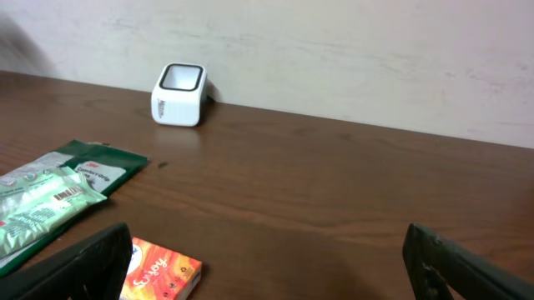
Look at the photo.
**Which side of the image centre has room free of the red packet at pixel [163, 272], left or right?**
right

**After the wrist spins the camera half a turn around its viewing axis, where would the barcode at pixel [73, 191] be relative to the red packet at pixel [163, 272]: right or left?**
right

